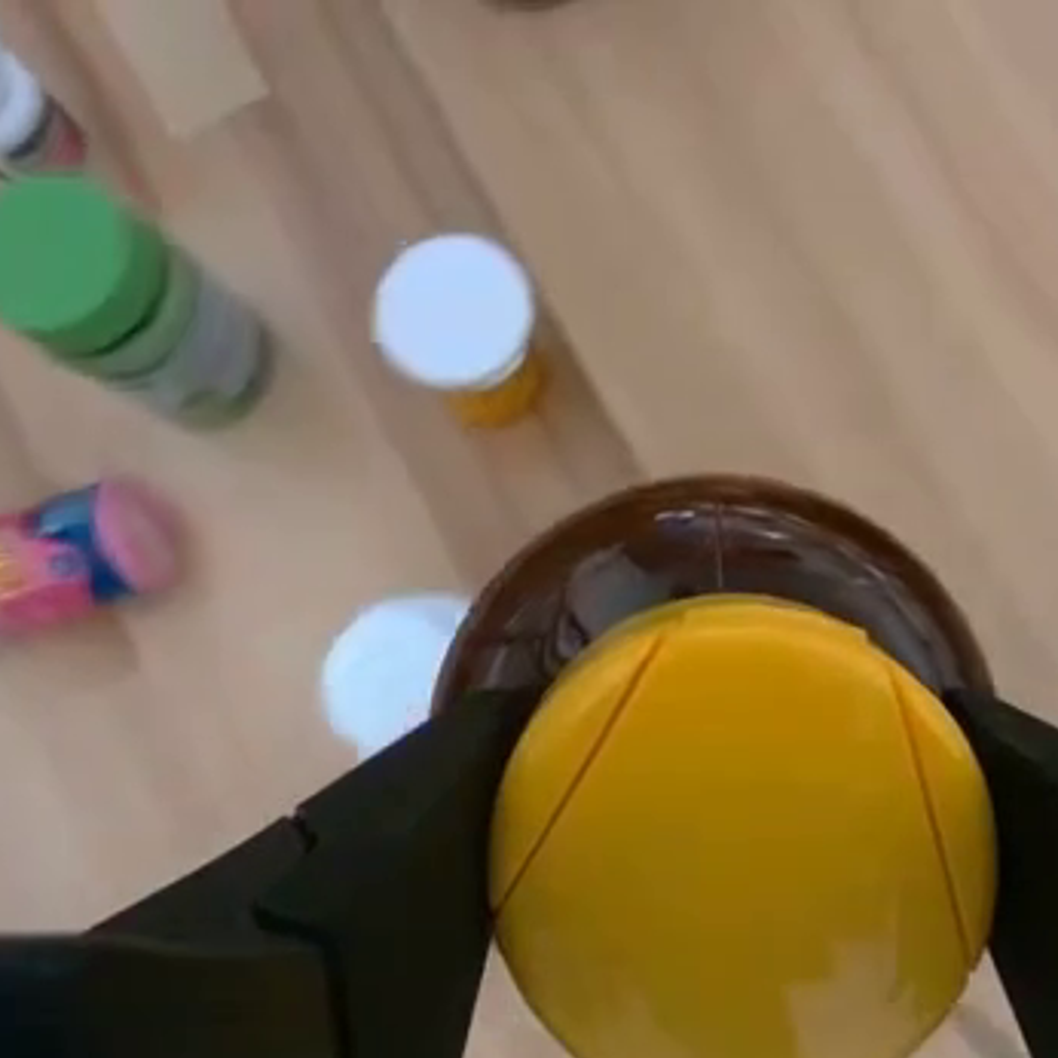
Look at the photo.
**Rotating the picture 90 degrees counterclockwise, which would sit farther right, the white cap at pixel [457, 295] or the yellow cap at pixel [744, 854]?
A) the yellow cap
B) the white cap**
A) the yellow cap

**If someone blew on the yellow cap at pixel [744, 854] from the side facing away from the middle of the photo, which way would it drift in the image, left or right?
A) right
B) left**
B) left

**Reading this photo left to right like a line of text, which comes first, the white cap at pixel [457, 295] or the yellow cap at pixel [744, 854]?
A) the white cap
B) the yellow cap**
A) the white cap

